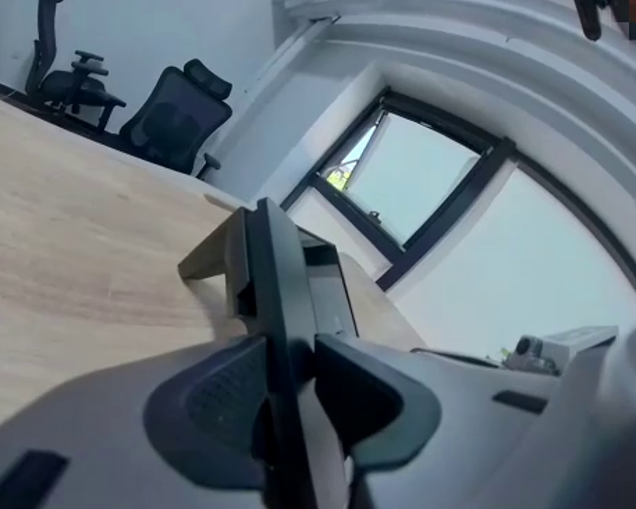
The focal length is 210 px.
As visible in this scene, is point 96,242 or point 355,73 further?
point 355,73

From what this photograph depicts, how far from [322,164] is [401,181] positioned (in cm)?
55.3

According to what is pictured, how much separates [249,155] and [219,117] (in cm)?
40.7

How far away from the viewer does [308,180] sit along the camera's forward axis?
4.679 feet

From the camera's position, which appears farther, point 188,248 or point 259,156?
point 259,156

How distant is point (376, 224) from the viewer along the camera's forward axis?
1175 millimetres

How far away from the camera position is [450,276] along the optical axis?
3.287ft

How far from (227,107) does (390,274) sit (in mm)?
1374

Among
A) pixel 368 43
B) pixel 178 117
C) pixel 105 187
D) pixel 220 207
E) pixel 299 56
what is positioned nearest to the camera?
pixel 105 187

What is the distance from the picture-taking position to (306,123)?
1191 mm

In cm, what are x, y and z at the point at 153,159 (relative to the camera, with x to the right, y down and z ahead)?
(-93.3, -53.8, 90.9)

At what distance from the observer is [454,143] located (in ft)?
3.548

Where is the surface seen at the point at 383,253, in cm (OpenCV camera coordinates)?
(35.0, -0.1, 112.2)

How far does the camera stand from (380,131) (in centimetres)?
138.8

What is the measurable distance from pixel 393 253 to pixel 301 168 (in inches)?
31.92

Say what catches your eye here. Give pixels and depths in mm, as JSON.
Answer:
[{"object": "handset", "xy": [270, 276], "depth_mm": 105}]

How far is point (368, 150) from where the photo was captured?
1.476 meters

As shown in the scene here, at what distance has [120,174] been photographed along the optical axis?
17.2cm
